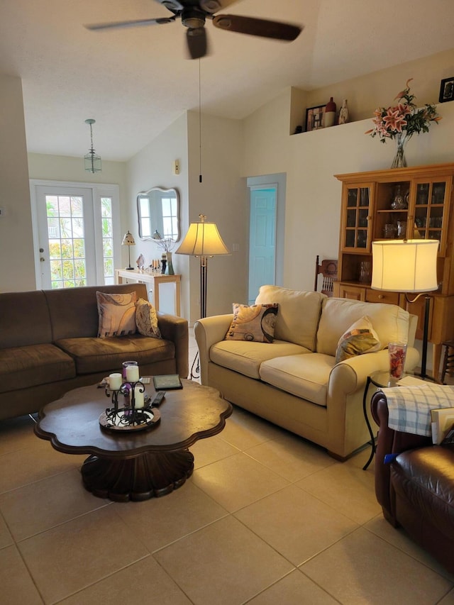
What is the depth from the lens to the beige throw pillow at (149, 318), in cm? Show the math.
Opposite edges: (142, 298), (149, 337)
Physical span parallel to the image plane ≈ 33.6 cm
Span in the image = √((149 - 142)² + (337 - 298)²) = 40 px
Focal length ≈ 430 px
Distance from the camera = focal length × physical span / span in the image = 430 × 33.6 / 40 = 361.2 cm
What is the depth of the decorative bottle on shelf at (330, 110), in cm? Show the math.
Opposite edges: (331, 97), (329, 127)
Physical span parallel to the image plane ≈ 34.6 cm
Span in the image = √((331 - 329)² + (127 - 97)²) = 30 px
Distance from the camera = focal length × physical span / span in the image = 430 × 34.6 / 30 = 495.9 cm
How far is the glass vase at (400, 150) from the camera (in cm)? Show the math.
Opposite edges: (399, 133), (399, 168)
Physical span parallel to the image plane ≈ 33.8 cm
Span in the image = 168 - 133 = 35 px
Distance from the camera = focal length × physical span / span in the image = 430 × 33.8 / 35 = 415.3 cm
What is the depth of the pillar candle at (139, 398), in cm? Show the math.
Opposite edges: (139, 385), (139, 409)
Physical span parallel to the image plane ≈ 12.1 cm
Span in the image = 409 - 385 = 24 px
Distance from the camera = focal length × physical span / span in the image = 430 × 12.1 / 24 = 216.8 cm
